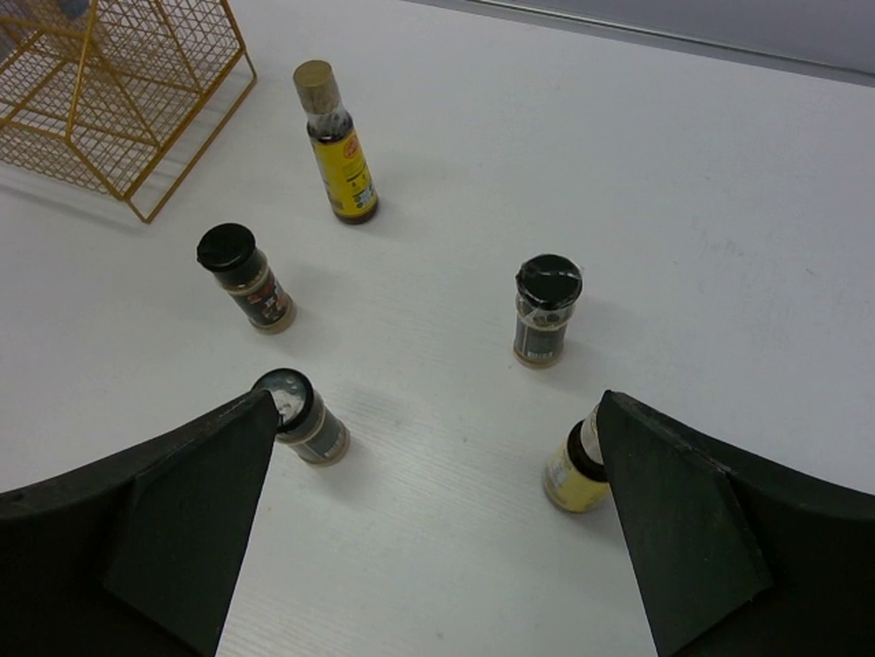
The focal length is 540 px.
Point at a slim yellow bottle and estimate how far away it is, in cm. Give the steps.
Pixel: (342, 163)
Edges: (314, 149), (355, 135)
Size in pixels = √((355 - 314)² + (149 - 135)²) = 43 px
Real size ≈ 3.4 cm
Depth = focal length × real size / size in pixels = 540 × 3.4 / 43 = 42.7 cm
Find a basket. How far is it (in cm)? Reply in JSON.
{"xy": [86, 51], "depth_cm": 41.8}
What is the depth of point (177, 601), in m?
0.096
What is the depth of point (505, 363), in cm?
42.8
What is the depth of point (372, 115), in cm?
56.1
